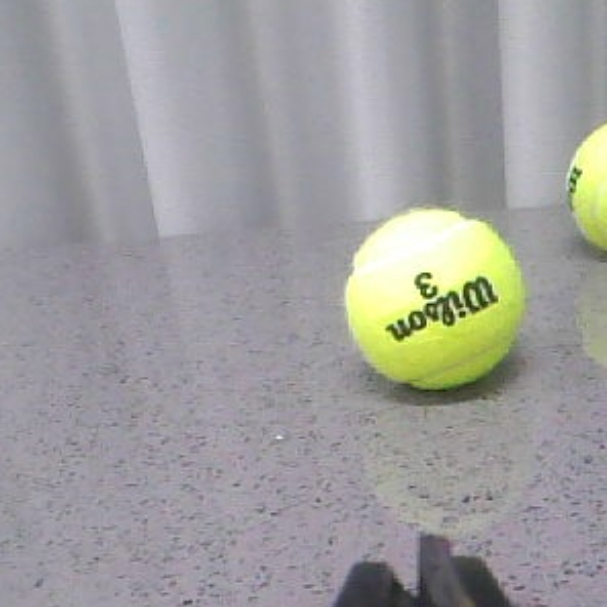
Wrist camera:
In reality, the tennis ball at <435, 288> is sixty-seven millimetres wide.
